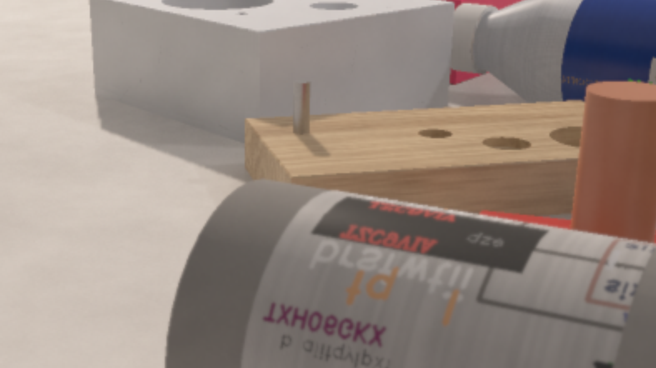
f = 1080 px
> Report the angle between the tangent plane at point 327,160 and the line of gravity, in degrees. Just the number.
90
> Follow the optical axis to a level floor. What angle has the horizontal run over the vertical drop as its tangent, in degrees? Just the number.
72
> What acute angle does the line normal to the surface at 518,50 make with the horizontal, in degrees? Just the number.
5
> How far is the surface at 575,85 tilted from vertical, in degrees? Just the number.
18
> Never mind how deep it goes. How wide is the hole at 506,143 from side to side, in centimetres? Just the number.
1.6
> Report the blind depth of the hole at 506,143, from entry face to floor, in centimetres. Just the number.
0.3
